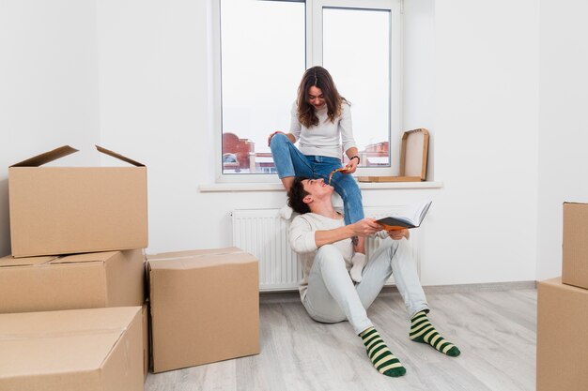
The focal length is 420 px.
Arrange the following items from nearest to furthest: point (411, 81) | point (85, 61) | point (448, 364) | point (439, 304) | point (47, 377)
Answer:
1. point (47, 377)
2. point (448, 364)
3. point (85, 61)
4. point (439, 304)
5. point (411, 81)

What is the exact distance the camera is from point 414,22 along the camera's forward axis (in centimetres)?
258

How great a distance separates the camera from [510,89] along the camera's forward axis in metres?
2.48

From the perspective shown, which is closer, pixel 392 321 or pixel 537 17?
pixel 392 321

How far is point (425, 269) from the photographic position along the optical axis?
242 cm

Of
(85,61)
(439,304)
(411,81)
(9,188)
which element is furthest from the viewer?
(411,81)

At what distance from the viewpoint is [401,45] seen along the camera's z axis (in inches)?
106

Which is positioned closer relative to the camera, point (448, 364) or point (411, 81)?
point (448, 364)

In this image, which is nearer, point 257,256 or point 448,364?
point 448,364

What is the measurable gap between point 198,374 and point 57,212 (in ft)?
2.45

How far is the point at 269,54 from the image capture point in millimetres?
2549

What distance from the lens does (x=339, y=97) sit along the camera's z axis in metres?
2.15

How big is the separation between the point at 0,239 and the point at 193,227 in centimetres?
108

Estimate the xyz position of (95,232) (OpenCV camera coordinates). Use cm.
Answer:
(-53, 10, 112)

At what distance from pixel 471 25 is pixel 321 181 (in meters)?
1.35

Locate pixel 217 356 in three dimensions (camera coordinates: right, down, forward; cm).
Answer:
(-28, 59, 154)

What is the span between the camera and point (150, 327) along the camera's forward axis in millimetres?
1469

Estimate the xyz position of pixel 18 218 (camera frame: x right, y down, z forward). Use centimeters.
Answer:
(-69, 6, 105)

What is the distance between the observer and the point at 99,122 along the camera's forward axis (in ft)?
6.82

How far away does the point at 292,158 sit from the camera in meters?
2.17

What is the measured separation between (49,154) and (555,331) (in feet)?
4.64

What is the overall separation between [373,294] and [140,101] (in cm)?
148

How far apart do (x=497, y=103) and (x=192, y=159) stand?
5.89 feet
